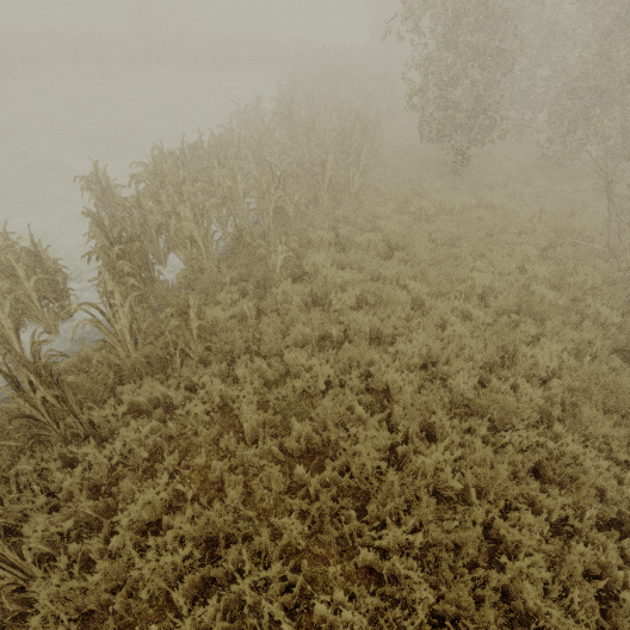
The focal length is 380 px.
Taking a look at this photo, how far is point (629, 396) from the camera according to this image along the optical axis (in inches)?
198

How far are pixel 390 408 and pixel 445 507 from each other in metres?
1.55

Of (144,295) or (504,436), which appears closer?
(504,436)

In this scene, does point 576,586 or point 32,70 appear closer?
point 576,586

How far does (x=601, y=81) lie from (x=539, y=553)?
12779 mm

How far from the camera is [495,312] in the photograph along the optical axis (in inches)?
282

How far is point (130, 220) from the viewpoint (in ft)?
33.2

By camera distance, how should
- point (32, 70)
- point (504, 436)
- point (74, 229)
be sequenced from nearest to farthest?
point (504, 436), point (74, 229), point (32, 70)

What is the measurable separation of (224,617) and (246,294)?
5.38 meters

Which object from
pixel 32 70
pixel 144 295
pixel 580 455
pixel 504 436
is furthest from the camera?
pixel 32 70

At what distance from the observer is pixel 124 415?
5.29 metres

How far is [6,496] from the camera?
4088 mm

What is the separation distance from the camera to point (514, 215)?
368 inches

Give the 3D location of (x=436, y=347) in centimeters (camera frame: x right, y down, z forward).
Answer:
(196, 53, 602)

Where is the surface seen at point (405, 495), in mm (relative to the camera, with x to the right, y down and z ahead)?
(1079, 2146, 4418)

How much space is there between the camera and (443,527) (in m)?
4.23

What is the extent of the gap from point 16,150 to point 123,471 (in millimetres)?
17250

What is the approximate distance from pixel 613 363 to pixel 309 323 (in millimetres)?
5113

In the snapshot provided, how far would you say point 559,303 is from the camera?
6.75 meters

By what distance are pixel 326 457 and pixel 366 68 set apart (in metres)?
21.1

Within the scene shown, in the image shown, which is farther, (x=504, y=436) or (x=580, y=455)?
(x=504, y=436)

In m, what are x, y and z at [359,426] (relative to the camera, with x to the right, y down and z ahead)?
(0.61, 1.50, 5.04)

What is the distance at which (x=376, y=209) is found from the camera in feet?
32.1
